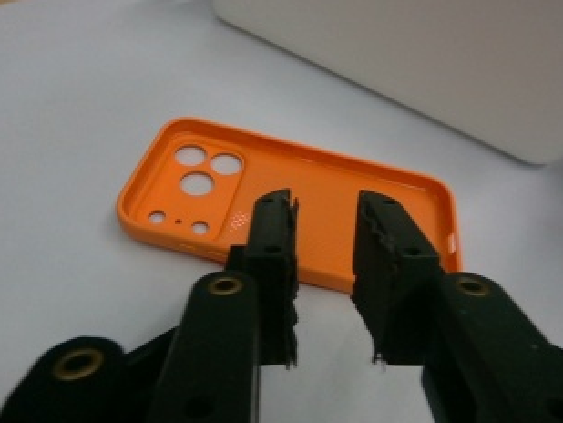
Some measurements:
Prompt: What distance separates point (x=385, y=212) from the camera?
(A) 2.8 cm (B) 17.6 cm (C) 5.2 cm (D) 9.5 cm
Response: (D) 9.5 cm

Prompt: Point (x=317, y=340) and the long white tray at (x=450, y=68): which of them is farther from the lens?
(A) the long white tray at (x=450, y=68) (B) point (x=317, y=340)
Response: (A) the long white tray at (x=450, y=68)

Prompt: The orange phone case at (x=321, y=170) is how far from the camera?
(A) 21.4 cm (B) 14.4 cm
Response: (A) 21.4 cm

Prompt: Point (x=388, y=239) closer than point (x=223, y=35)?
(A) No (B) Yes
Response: (B) Yes

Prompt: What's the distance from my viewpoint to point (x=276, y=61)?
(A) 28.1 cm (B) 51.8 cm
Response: (A) 28.1 cm

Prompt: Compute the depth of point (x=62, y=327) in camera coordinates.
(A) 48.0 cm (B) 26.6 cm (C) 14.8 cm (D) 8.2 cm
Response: (C) 14.8 cm

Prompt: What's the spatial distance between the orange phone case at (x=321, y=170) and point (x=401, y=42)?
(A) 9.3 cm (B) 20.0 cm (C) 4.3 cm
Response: (A) 9.3 cm

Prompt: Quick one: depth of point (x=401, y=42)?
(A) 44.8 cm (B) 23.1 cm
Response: (B) 23.1 cm

